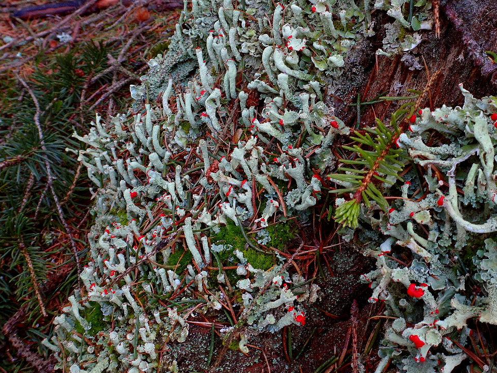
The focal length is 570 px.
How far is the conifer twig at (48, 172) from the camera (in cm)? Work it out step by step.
Edges: (22, 79), (79, 275)
True size ≈ 13.4 cm
Apparent size = √((79 - 22)² + (275 - 79)²) = 204 px
Distance = focal length · true size / apparent size = 570 · 13.4 / 204 = 37.4 cm
